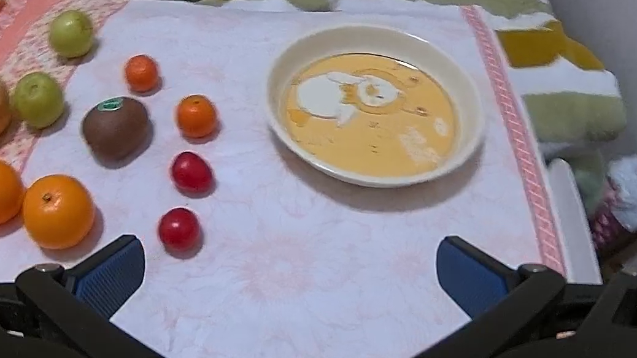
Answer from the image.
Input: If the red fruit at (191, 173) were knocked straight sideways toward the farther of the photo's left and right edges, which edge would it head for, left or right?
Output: right
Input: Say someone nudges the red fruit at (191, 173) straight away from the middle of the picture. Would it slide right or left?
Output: left
